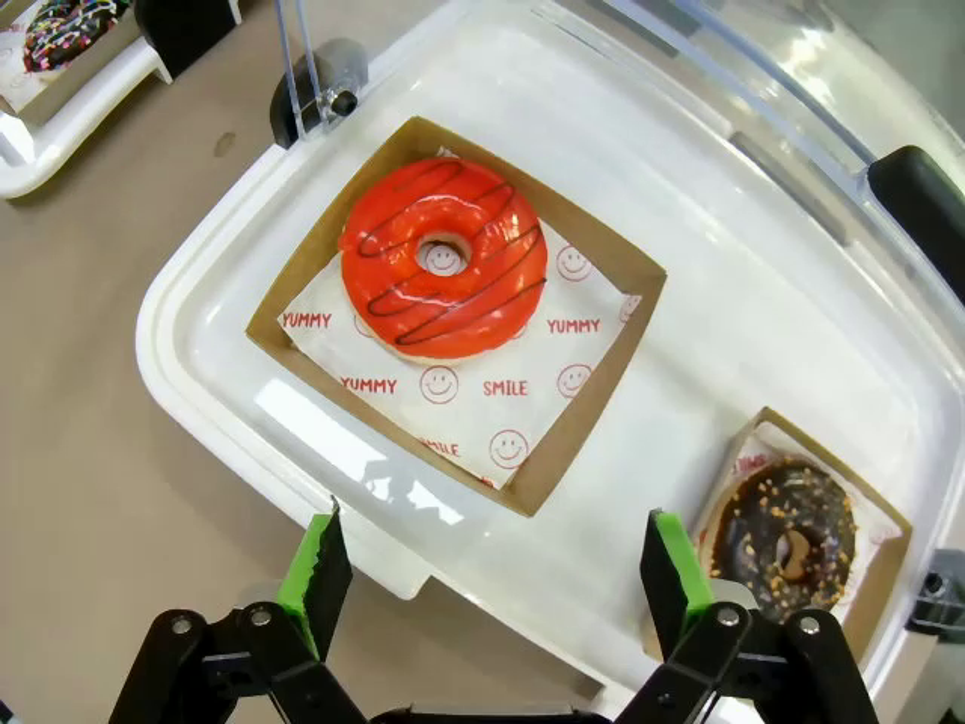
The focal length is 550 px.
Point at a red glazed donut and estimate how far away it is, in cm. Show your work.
Position in the image: (427, 315)
Endpoints: (346, 289), (540, 228)
Size in pixels = √((540 − 346)² + (289 − 228)²) = 203 px
True size ≈ 8.7 cm
Distance from the camera = focal length × true size ÷ size in pixels = 550 × 8.7 ÷ 203 = 23.6 cm
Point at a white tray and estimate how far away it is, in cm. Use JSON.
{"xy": [778, 317], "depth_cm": 27.9}
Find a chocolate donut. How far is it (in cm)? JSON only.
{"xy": [781, 542], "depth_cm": 23.4}
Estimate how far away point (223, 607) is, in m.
0.223
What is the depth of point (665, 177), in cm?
28.2
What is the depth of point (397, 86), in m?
0.261
